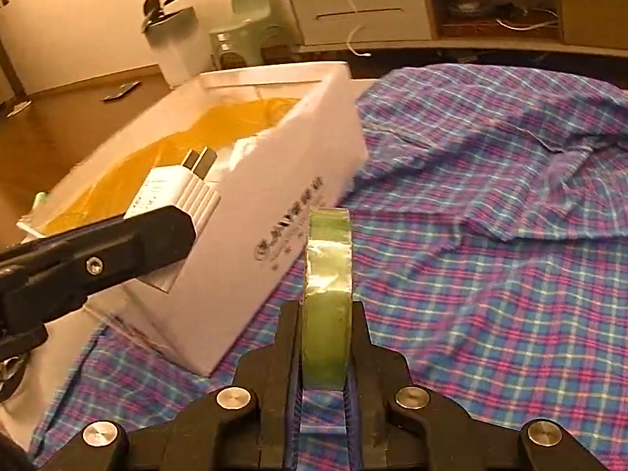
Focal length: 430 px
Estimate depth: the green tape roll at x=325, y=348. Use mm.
That's 92 mm.
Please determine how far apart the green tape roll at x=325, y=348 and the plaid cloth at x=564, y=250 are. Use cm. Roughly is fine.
Best guess: 30 cm.
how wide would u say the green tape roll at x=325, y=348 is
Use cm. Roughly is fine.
It measures about 1 cm.
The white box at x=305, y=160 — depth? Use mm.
The white box at x=305, y=160 sits about 380 mm away.
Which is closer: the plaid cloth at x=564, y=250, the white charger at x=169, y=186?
The white charger is nearer.
